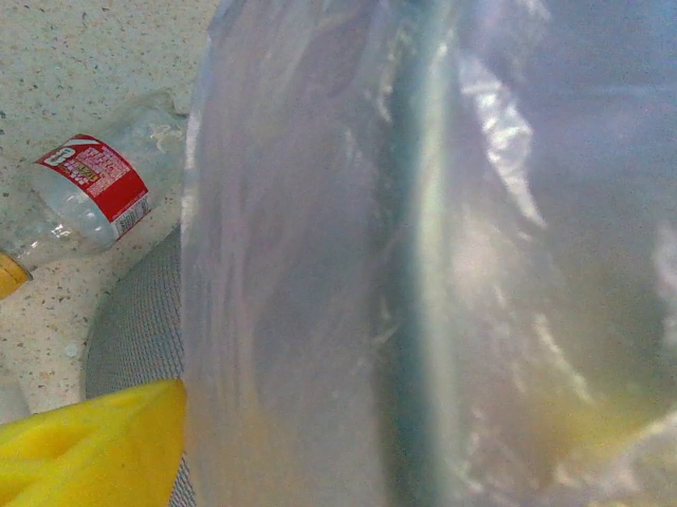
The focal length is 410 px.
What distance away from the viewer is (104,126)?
0.292 metres

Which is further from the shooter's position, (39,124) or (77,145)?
(39,124)

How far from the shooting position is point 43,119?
26.9cm

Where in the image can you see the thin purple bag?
[317, 264]

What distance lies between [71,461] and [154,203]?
234 mm

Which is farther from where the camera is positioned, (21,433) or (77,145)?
(77,145)

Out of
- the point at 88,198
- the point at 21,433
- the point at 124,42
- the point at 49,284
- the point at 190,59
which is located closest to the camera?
the point at 21,433

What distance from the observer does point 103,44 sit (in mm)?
306

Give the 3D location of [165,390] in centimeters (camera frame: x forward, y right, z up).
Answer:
(8.4, -3.5, -2.8)

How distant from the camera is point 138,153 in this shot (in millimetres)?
251

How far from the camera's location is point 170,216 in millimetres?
314

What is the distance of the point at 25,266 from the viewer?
8.39 inches

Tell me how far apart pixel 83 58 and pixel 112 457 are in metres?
0.324

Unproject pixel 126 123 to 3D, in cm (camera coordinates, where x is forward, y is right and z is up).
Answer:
(26.5, -13.8, 8.5)

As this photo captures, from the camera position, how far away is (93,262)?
0.271 metres

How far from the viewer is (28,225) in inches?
9.00

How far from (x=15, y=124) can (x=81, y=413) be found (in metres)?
0.267
